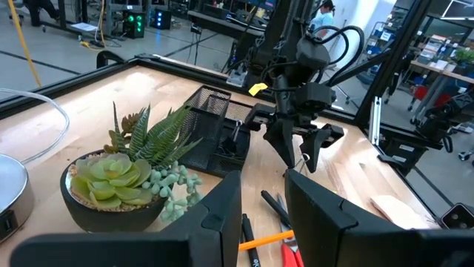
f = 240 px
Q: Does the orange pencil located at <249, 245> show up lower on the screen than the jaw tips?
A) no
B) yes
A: B
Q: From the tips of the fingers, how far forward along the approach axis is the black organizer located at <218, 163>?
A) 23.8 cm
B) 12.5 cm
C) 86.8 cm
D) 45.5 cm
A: A
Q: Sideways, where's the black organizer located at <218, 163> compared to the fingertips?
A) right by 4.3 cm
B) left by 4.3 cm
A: B
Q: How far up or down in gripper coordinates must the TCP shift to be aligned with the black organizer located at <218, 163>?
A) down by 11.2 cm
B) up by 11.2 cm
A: A
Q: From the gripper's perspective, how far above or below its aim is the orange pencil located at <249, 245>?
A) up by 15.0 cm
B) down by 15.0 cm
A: B
